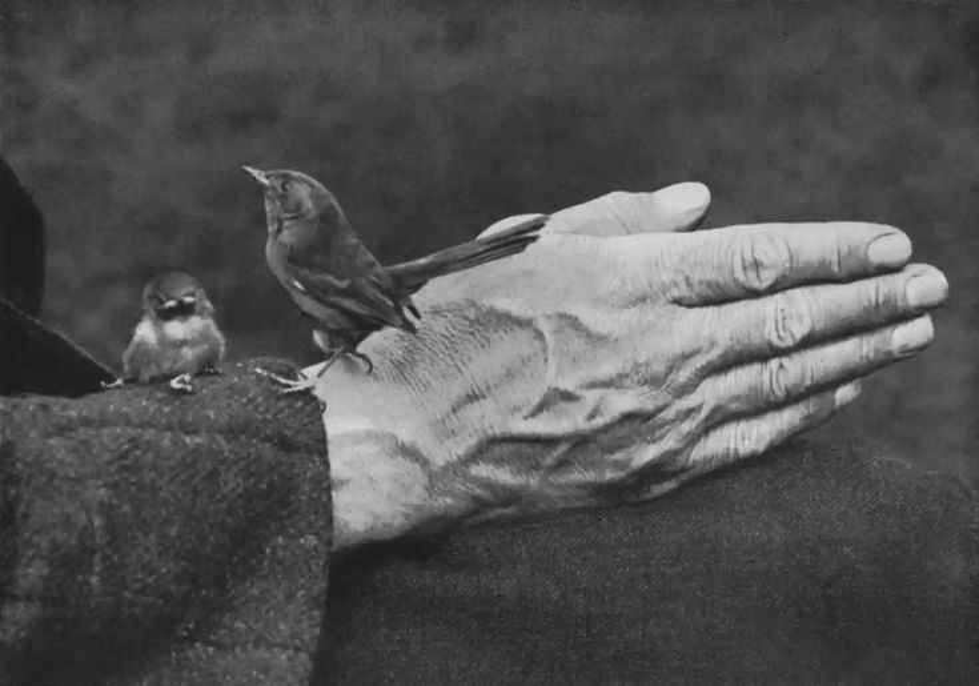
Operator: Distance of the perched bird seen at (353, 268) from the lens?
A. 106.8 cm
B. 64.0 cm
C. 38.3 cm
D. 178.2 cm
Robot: B.
